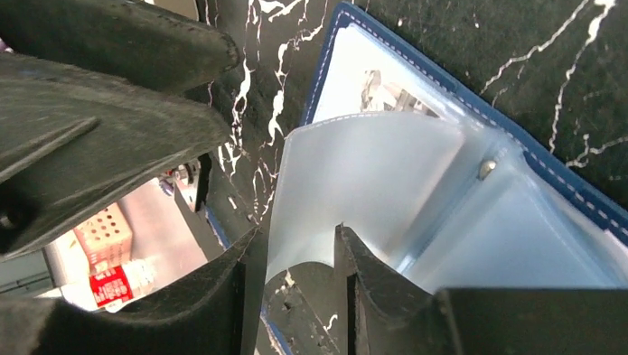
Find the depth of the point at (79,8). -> 13.5cm
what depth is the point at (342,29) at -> 14.1cm
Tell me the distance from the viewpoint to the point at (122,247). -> 66.6cm
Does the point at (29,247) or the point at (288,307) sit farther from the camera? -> the point at (288,307)
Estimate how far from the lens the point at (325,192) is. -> 13.5cm
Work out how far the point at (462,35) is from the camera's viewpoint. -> 11.6cm
